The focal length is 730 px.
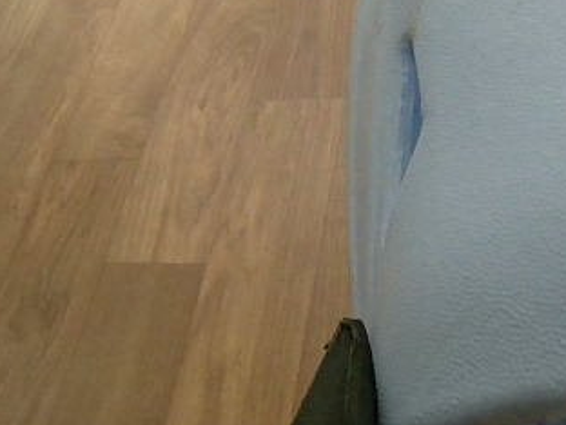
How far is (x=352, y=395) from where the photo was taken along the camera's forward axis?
0.243ft

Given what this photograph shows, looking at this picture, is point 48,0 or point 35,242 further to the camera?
point 48,0

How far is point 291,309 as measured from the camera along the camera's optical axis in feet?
2.029

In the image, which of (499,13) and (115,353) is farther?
(115,353)

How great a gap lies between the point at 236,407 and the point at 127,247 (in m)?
0.204

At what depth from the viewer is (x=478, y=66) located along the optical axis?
8.0 cm

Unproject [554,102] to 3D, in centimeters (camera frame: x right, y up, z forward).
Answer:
(2.8, 1.1, 7.2)

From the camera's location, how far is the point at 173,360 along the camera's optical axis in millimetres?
627

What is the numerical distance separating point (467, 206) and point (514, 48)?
0.020 metres

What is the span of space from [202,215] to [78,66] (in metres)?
0.305

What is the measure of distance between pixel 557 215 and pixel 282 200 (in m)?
0.617

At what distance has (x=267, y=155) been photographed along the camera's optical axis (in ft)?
2.354

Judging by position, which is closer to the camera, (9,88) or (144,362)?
(144,362)

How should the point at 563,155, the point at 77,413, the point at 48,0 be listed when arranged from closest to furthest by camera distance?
the point at 563,155, the point at 77,413, the point at 48,0

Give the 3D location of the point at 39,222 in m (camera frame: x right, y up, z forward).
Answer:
(-0.251, -0.010, 0.758)

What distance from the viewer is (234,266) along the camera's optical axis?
659 mm

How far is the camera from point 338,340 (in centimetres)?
8.1

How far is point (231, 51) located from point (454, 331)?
778 mm

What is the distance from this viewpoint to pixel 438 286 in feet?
0.235

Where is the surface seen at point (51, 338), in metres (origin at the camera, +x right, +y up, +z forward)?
(-0.212, -0.116, 0.678)

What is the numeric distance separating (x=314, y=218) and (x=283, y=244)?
0.120ft

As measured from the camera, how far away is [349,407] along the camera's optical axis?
73 millimetres

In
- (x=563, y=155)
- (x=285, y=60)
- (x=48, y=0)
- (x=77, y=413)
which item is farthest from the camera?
(x=48, y=0)
